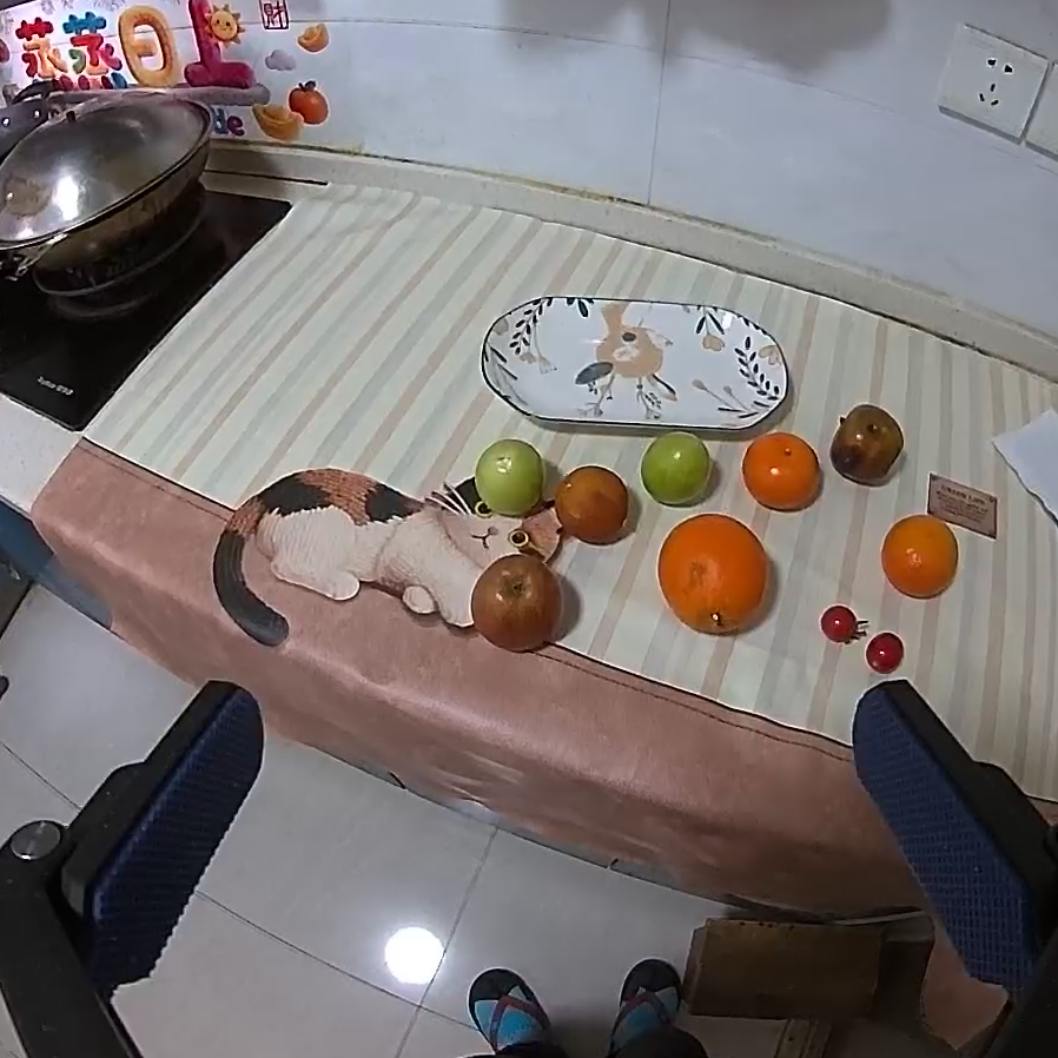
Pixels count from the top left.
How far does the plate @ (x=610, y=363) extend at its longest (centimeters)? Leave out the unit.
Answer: 28.0
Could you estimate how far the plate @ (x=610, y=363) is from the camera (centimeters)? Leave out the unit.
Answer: 66.4
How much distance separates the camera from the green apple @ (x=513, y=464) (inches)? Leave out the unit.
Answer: 21.1
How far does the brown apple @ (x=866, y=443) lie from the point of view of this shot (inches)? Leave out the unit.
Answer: 21.9
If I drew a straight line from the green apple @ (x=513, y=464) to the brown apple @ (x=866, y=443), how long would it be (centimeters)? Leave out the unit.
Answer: 28.8
